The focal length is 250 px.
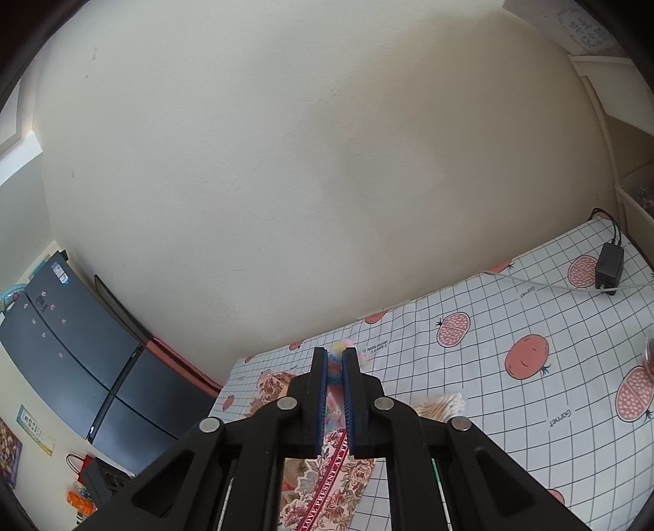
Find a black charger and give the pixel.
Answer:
(610, 268)

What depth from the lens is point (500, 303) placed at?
35.0cm

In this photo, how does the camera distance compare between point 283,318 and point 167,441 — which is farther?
point 167,441

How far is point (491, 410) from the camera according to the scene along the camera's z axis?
24.9 cm

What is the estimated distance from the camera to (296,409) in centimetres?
7.5

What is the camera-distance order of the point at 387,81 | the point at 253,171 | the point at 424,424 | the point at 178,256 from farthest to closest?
the point at 178,256
the point at 253,171
the point at 387,81
the point at 424,424

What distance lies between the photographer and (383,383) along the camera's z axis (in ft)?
1.382

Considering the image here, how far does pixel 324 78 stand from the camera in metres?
0.321

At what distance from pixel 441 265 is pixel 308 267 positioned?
31.9 centimetres

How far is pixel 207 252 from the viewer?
70.2 cm

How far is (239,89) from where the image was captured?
14.00 inches

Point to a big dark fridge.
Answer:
(70, 347)

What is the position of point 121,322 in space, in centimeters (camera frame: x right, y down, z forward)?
(-141.5, 23.2, 123.9)

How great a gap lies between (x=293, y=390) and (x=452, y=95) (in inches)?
17.91

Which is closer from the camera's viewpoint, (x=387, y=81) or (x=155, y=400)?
(x=387, y=81)

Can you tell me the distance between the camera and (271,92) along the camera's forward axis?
1.162 feet

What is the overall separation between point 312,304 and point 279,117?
1.634 feet

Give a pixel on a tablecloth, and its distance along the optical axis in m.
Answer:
[511,327], 0.306 m

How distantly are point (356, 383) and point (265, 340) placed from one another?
0.916 metres

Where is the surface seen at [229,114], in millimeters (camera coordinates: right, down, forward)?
(-212, -362, 398)
